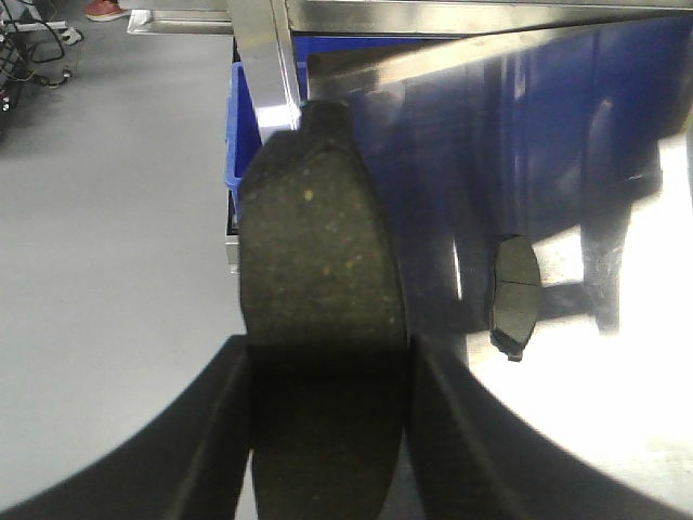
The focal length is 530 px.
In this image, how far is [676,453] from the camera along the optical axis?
344 millimetres

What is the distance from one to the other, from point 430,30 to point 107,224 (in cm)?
116.5

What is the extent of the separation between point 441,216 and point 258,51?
317 mm

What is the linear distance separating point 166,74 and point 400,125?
61.49 inches

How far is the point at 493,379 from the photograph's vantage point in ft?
1.257

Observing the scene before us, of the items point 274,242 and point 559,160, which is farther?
point 559,160

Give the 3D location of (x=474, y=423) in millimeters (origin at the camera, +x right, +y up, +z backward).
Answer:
(22, -28, -82)

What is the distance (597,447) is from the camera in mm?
350

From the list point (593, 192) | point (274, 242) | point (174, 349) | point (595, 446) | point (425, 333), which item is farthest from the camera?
point (174, 349)

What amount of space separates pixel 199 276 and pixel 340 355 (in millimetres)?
1327

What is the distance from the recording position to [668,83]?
571 mm

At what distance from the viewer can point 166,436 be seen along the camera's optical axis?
0.080 m

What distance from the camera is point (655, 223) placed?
457mm

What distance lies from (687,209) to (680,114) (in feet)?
0.434

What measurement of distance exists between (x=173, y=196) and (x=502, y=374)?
132.7cm

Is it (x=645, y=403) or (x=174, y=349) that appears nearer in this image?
(x=645, y=403)

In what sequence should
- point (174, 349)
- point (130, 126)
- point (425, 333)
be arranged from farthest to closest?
point (130, 126), point (174, 349), point (425, 333)

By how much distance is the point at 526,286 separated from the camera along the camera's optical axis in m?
0.418

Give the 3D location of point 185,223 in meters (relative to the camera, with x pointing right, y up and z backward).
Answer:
(-0.406, 0.042, -1.493)

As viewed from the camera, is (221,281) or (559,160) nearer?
(559,160)

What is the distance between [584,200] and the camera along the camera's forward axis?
1.567 ft

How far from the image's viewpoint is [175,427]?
0.083 m

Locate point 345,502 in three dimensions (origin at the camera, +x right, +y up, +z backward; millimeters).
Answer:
(3, -61, -124)
